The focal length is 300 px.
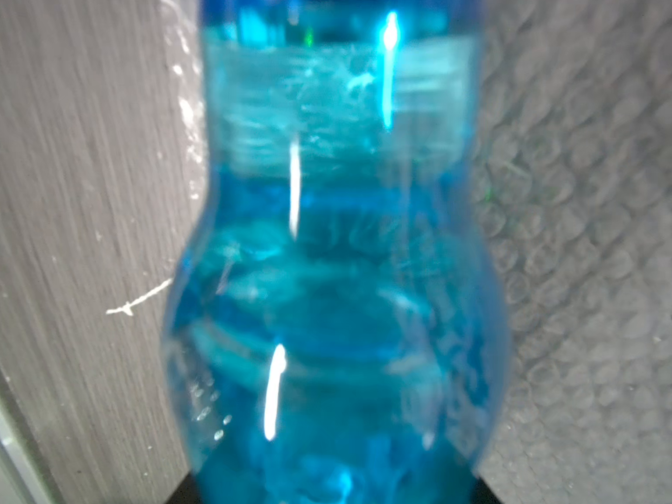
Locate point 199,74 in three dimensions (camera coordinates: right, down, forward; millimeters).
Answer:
(-39, -47, 84)

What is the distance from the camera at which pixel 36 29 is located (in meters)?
0.084

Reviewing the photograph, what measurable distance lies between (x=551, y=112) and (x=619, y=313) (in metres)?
0.064

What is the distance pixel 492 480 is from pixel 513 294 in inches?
3.34

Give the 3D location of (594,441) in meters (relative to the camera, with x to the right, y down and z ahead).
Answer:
(0.099, 0.068, 0.112)

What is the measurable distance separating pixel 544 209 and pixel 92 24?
0.136m

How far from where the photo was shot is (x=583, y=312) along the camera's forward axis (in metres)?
0.095

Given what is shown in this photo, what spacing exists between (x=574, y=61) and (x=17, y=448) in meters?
0.286

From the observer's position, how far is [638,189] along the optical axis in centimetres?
8.1

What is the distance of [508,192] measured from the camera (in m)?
0.085

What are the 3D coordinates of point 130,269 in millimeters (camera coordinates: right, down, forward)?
(-77, 6, 110)

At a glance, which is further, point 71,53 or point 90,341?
point 90,341

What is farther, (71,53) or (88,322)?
(88,322)

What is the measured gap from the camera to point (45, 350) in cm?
13.1

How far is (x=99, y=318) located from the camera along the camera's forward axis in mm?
121

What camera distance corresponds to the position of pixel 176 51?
0.082m

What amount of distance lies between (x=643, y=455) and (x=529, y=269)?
9.2cm

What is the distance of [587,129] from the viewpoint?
0.253 ft

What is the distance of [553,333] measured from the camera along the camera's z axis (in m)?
0.099

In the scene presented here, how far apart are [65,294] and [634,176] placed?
197 mm

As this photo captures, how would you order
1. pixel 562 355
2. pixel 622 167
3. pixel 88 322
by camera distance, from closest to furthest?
pixel 622 167 → pixel 562 355 → pixel 88 322

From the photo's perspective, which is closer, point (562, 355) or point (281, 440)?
point (281, 440)

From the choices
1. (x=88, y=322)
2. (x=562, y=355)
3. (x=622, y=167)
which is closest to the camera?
(x=622, y=167)
